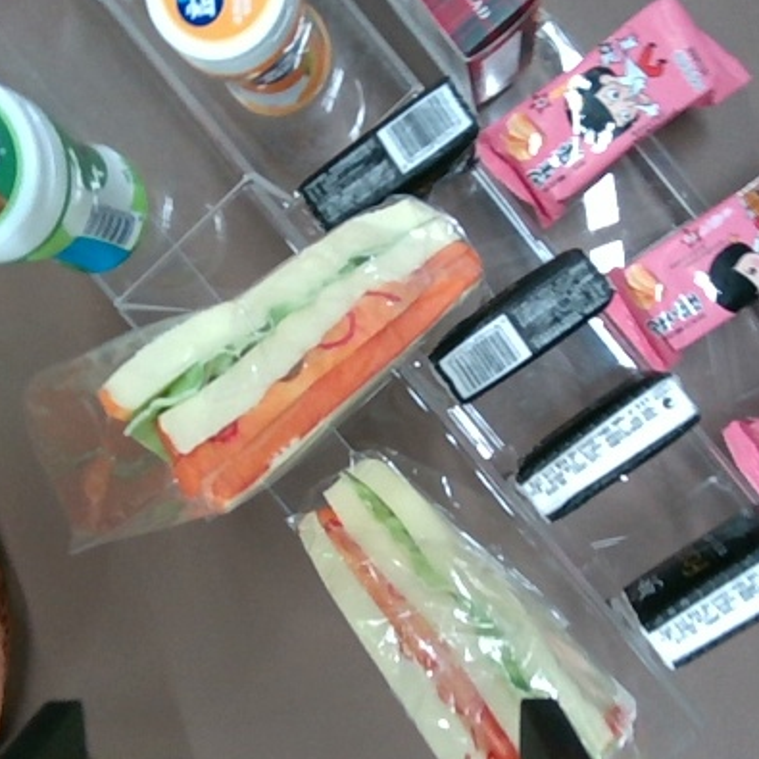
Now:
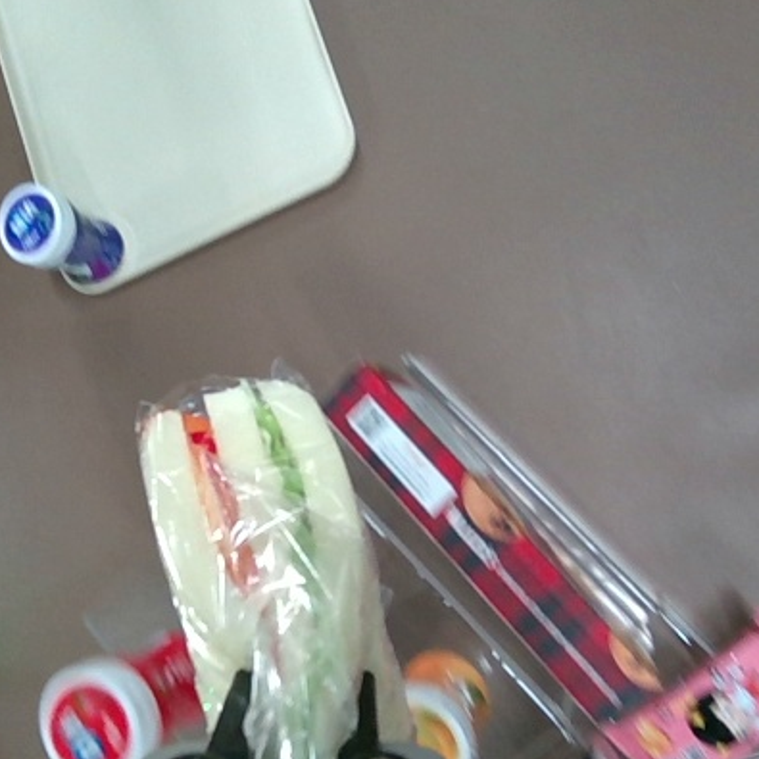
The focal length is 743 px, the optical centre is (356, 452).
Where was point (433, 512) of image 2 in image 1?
out of view
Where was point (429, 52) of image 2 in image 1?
out of view
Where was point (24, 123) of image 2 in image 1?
out of view
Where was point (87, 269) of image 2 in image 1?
out of view
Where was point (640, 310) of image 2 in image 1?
out of view
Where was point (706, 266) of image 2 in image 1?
out of view
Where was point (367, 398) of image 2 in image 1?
out of view
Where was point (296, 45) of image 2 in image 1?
out of view
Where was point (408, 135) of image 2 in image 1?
out of view
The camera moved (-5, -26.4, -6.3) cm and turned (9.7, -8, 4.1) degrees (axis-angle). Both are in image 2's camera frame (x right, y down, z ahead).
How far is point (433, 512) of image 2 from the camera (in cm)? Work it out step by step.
In image 1: out of view, so can't triangulate
Depth by eye ~ 41.5 cm
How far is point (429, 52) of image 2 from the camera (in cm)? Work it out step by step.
In image 1: out of view, so can't triangulate
Depth by eye ~ 53.3 cm
